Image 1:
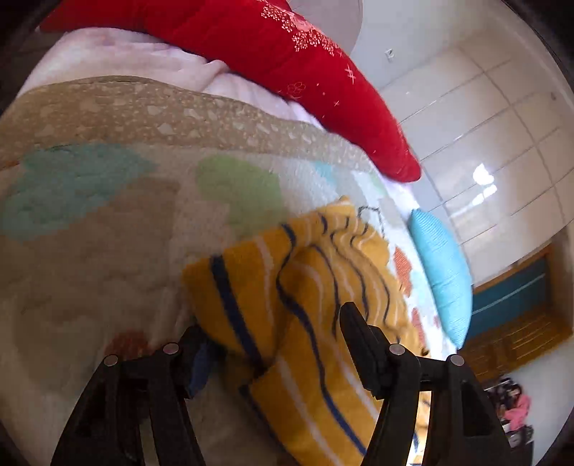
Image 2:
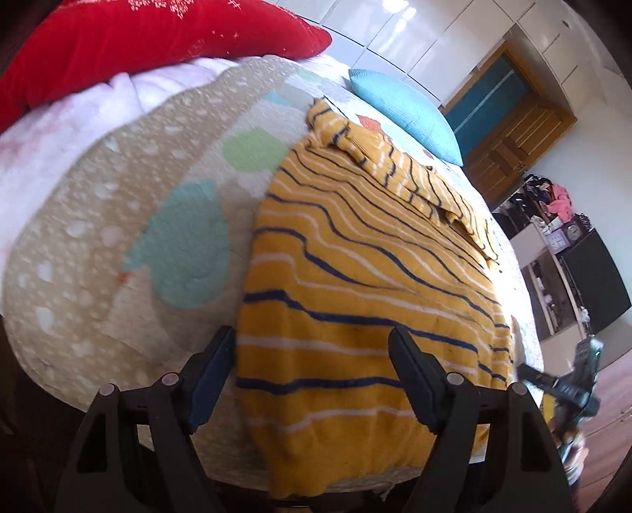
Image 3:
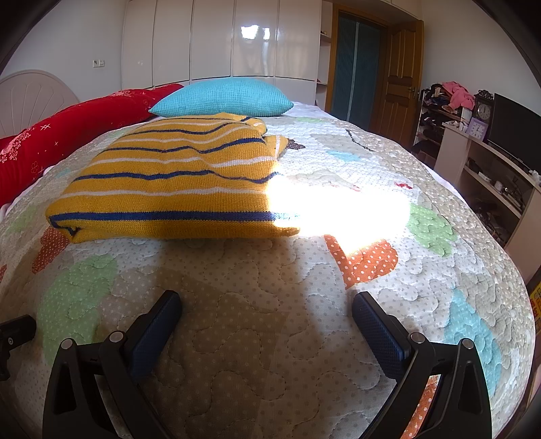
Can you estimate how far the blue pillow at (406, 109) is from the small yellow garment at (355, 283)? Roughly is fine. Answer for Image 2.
Around 0.64 m, point to point.
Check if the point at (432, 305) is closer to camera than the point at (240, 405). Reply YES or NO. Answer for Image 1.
NO
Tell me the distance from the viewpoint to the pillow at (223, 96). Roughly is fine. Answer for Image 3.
Approximately 0.50 m.
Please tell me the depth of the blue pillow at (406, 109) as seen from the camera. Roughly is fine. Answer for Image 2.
0.55 m or so.
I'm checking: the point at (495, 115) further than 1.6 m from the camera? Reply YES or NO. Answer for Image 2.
YES
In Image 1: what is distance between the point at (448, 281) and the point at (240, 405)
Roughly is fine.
~0.61 m
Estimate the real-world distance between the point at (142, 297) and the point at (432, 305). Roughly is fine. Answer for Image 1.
That's roughly 0.59 m.
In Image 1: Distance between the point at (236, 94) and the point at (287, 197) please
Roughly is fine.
0.17 m or so.
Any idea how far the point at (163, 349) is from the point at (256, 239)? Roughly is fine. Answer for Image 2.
approx 0.08 m
